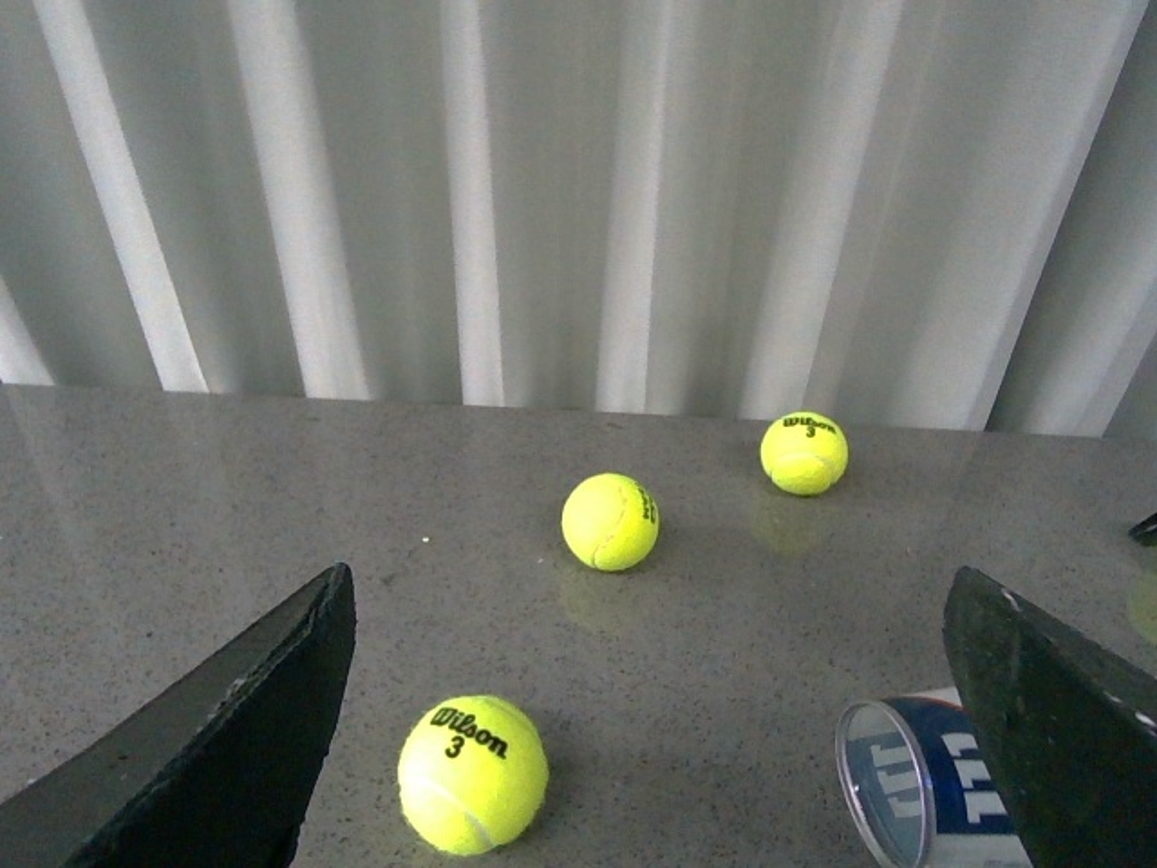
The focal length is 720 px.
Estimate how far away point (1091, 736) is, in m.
0.07
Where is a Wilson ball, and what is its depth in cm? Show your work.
Pixel: (805, 443)
Opposite edges: (774, 422), (834, 482)
Size in pixels = √((834 - 774)² + (482 - 422)²) = 85 px
Real size ≈ 6.8 cm
Distance from the camera = focal length · real size / size in pixels = 720 · 6.8 / 85 = 57.6 cm
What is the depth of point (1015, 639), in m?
0.09
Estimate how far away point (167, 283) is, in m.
0.63
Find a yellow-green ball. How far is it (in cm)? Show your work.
Pixel: (472, 767)
Opposite edges: (398, 775), (546, 775)
Size in pixels = 546 - 398 = 148 px
Real size ≈ 6.7 cm
Distance from the camera = focal length · real size / size in pixels = 720 · 6.7 / 148 = 32.6 cm
